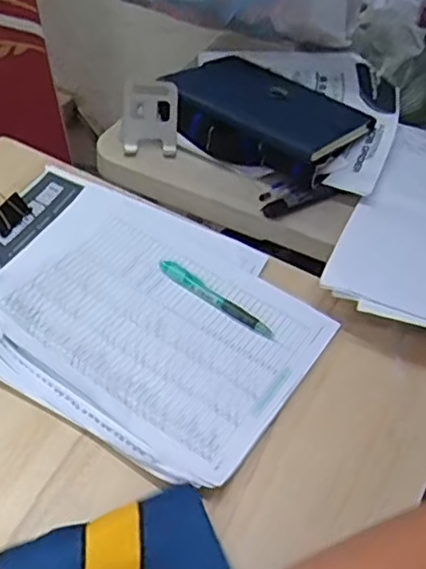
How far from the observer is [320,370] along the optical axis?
614 mm

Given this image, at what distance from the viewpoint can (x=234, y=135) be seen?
714 mm

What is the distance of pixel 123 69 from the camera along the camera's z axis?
140.8 cm

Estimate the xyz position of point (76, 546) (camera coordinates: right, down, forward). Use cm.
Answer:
(-9.5, 18.2, 44.0)

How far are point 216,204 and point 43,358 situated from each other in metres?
0.257

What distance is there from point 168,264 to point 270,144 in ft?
0.547

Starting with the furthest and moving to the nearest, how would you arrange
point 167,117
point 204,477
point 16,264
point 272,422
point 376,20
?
1. point 376,20
2. point 167,117
3. point 16,264
4. point 272,422
5. point 204,477

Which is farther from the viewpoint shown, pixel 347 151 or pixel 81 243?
pixel 347 151

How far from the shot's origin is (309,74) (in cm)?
80.0

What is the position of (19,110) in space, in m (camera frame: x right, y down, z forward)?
(-0.399, -0.359, 1.341)

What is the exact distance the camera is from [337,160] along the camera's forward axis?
2.358 feet

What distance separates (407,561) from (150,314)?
1.120 feet

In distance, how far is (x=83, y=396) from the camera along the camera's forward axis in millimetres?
554

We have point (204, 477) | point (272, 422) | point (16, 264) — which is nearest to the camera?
point (204, 477)

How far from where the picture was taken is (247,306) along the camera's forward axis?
63.7cm

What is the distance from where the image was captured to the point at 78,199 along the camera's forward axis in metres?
0.726

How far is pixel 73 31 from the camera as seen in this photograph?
1.447 metres

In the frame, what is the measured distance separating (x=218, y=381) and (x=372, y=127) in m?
0.379

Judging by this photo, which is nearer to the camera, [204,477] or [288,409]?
[204,477]

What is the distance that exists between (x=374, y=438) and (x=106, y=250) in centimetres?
32.2

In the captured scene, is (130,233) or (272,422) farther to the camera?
(130,233)

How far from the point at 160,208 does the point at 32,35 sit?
0.641 m

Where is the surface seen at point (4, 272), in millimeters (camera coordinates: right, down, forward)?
(-204, -12, 627)
